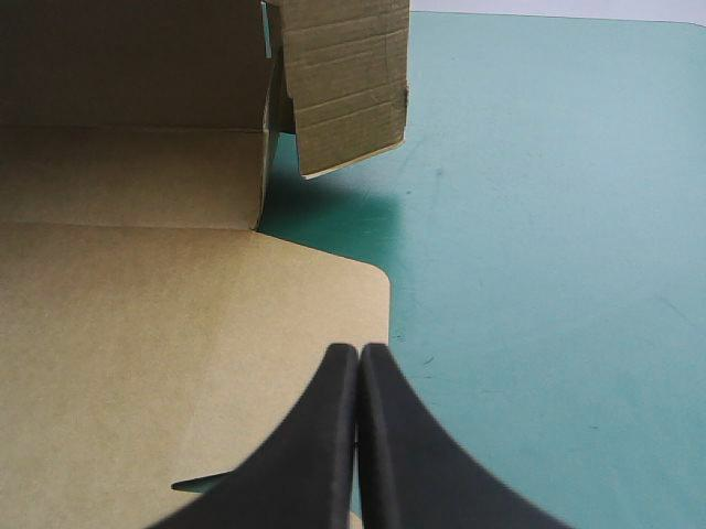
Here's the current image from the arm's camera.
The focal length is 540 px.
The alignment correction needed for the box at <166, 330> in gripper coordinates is 111 mm left and 91 mm down.
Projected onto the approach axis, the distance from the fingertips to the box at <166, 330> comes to 179 mm.
